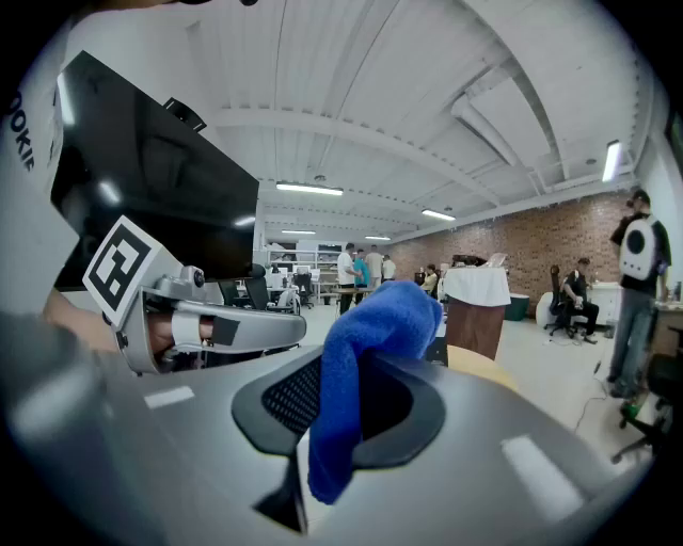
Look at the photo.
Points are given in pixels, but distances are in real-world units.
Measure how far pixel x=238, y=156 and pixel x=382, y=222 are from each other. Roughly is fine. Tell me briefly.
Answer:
~4.4 metres
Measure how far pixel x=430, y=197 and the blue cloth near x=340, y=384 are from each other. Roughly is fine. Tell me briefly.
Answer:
~4.5 metres
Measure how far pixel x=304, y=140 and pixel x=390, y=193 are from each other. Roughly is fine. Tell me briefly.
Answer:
~2.3 metres
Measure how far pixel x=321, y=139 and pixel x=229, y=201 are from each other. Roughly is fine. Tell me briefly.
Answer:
~1.9 metres
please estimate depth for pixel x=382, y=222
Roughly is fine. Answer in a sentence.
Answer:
Its depth is about 5.2 metres.
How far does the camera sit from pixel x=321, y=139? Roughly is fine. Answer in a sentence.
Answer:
The camera is 1.9 metres from pixel x=321, y=139.
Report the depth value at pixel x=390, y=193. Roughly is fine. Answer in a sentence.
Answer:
Pixel x=390, y=193 sits about 3.6 metres away.
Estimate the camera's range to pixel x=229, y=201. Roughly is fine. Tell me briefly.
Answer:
Close to 0.8 metres.
